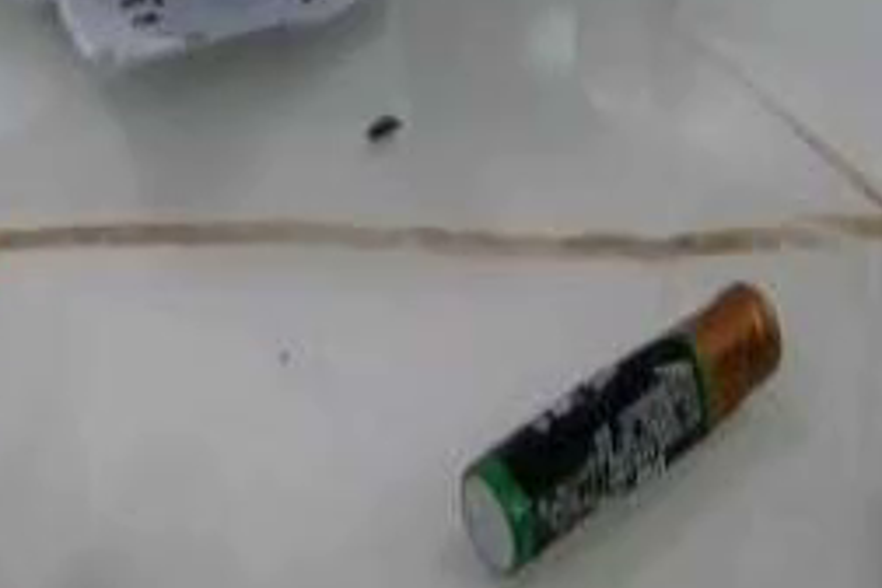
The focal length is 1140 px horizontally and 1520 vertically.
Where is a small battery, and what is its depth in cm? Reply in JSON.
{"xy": [617, 428], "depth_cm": 13.2}
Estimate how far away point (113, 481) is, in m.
0.14
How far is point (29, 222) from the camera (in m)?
0.19
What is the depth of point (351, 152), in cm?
19.1
